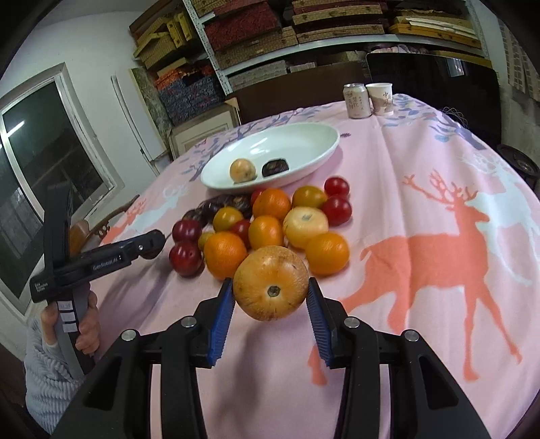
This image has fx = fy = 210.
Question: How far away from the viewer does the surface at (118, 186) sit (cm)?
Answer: 115.5

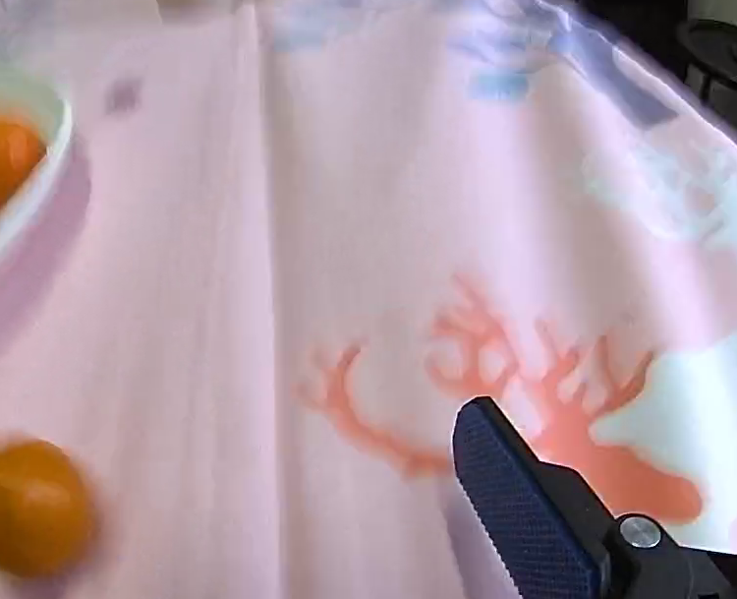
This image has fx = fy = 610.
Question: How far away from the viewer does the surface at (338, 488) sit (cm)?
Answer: 15.2

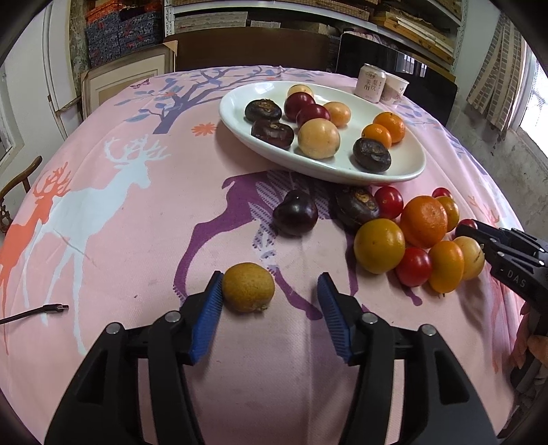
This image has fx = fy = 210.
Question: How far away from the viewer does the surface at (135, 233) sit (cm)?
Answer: 13.6

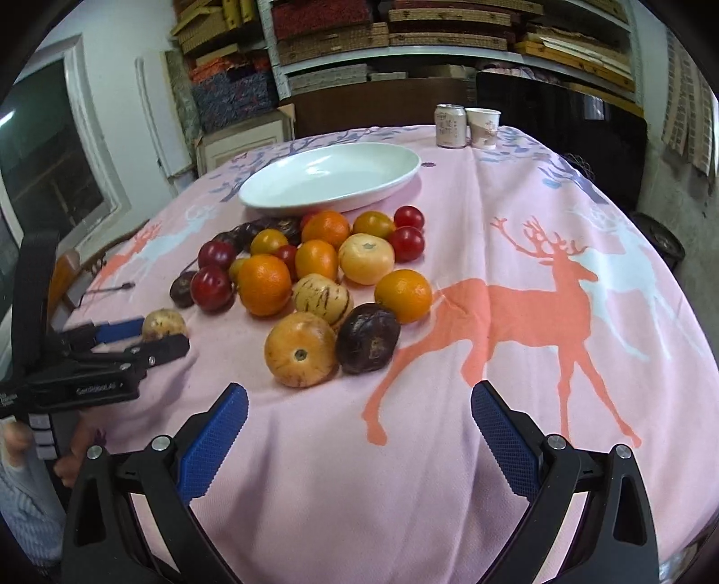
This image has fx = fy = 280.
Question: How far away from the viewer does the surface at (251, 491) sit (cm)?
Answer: 11.5

